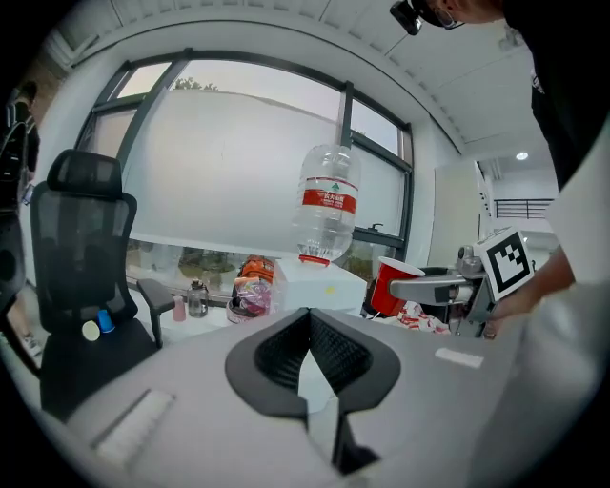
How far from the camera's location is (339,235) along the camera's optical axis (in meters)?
0.48

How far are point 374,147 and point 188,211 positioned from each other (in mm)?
1524

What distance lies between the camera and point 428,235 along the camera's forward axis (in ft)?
3.57

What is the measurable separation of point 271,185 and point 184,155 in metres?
0.66

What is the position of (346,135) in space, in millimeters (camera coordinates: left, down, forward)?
(-322, -856, 969)

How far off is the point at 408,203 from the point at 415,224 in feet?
0.74

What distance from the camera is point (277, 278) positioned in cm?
50.0

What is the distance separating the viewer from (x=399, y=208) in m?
1.30

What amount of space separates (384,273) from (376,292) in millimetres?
32

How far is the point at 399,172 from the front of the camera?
125.9 centimetres

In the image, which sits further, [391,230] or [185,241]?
[391,230]

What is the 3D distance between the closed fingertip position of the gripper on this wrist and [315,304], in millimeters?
328

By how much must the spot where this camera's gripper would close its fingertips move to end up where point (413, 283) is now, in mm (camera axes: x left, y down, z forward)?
(-120, -5, 36)

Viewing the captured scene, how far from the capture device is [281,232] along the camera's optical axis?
3.215 feet

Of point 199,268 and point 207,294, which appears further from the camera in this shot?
point 199,268

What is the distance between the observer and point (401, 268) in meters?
0.17

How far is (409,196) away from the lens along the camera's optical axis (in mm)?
1258

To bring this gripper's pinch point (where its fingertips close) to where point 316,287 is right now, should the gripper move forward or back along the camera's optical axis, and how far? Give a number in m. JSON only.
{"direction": "forward", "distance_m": 0.294}

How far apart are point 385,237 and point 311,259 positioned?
103.0 cm

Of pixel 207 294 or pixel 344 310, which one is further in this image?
pixel 207 294

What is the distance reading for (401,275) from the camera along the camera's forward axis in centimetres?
16.9

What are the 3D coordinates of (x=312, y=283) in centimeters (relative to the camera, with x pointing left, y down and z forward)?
(-1.8, 11.5, 39.8)

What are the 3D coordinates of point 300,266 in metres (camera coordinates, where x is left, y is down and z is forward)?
(0.018, 0.081, 0.496)

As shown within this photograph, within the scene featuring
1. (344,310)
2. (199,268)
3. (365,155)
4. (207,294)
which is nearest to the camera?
(344,310)

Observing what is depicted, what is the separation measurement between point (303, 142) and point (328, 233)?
88.0 centimetres

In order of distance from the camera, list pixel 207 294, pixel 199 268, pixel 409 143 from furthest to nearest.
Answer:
1. pixel 409 143
2. pixel 199 268
3. pixel 207 294

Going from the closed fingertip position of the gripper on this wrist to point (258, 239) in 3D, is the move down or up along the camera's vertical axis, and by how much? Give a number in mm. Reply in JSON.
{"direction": "up", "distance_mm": 76}
